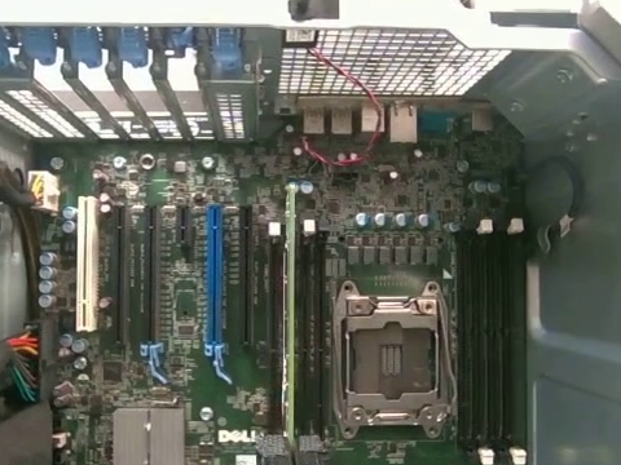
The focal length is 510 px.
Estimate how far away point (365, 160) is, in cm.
34.1
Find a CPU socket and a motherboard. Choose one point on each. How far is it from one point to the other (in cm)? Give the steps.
CPU socket: at (393, 379), depth ≈ 33.4 cm
Motherboard: at (242, 293), depth ≈ 33.1 cm
Offset in the image plane ≈ 11.4 cm
Depth offset = 33.4 − 33.1 = 0.3 cm
Straight-line distance = √(offset in the image plane² + depth offset²) = √(11.4² + 0.3²) = 11.4 cm
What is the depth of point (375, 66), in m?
0.263
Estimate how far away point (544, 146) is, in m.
0.316
